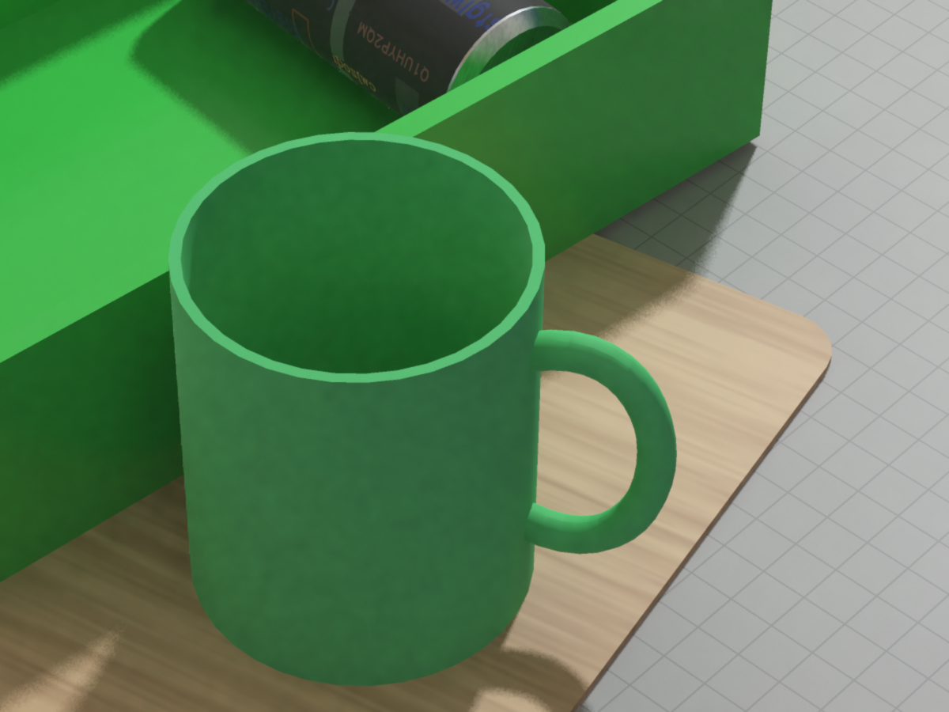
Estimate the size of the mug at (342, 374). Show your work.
Actual size ≈ 14.0 cm
Opposite edges: (206, 184), (515, 615)
Size in the image = sqrt((515 - 206)^2 + (615 - 184)^2) = 530 px
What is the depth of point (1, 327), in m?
0.907
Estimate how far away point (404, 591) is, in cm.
79.3
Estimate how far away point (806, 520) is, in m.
0.863
